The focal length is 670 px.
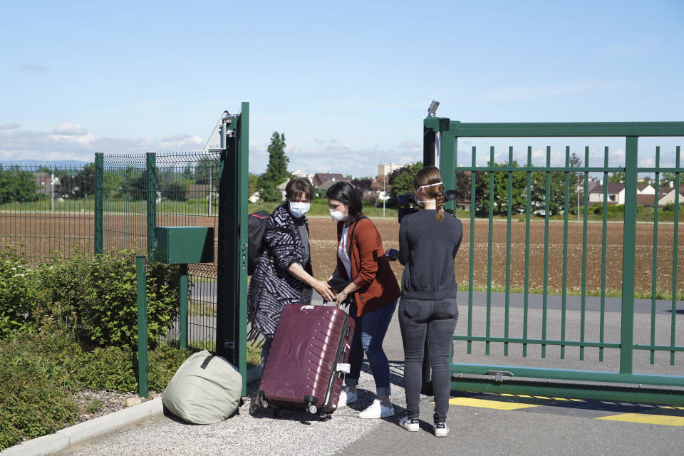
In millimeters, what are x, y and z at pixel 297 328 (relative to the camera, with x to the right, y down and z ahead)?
(-330, 741, 4953)

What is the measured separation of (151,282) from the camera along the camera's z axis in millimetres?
6055

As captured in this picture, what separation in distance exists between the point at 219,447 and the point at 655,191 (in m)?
3.84

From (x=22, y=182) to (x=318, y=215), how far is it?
222ft

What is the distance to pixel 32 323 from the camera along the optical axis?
6.58 m

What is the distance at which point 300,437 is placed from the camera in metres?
4.65

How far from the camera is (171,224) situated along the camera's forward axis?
21.4 ft

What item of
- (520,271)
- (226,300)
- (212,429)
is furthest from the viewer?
(520,271)

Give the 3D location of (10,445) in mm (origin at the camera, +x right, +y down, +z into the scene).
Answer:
(-2040, 1339, 4117)

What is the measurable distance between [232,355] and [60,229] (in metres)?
4.29

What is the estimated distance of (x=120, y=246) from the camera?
7145 mm

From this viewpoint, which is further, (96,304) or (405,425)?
(96,304)

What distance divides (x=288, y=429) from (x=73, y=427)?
1456mm

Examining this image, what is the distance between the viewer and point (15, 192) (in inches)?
359

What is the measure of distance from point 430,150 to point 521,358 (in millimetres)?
2912

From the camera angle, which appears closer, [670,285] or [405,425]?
[405,425]

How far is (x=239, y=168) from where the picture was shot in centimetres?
530

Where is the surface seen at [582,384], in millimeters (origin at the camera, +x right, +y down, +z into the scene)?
(1965, 1278, 5469)

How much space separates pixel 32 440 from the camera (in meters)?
4.21

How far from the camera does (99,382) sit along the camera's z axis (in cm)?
547

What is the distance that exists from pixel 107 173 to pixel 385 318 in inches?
177

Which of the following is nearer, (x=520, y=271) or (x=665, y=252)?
(x=520, y=271)

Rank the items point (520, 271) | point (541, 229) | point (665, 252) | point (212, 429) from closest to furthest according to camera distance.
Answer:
point (212, 429) → point (520, 271) → point (665, 252) → point (541, 229)
